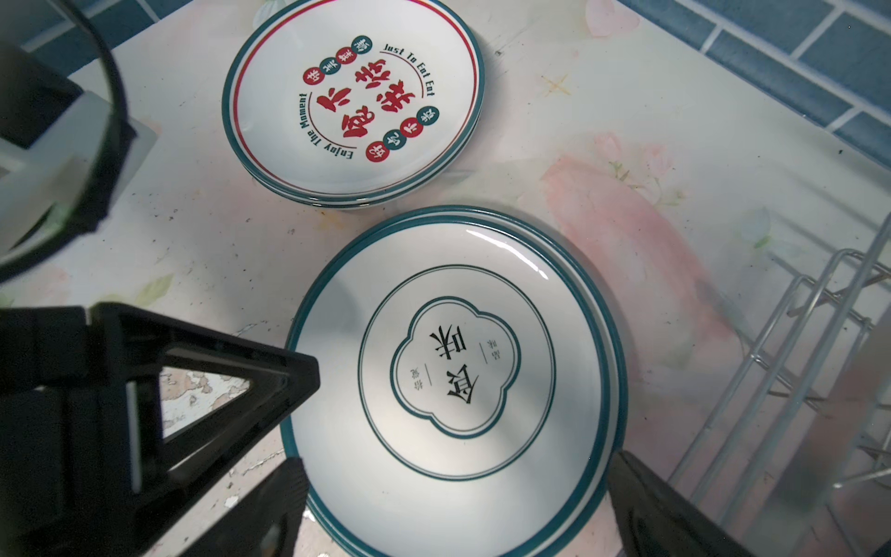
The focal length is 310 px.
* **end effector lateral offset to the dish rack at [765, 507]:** right 18.2 centimeters
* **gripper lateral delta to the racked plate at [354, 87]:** left 7.9 centimeters
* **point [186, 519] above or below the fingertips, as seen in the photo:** below
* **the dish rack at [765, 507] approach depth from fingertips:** 4.5 centimeters
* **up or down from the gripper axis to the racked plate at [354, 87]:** up
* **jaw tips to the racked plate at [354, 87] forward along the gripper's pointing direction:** 24.5 centimeters
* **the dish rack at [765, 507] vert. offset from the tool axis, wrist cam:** down 9.7 centimeters
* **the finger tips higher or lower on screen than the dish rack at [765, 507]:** higher
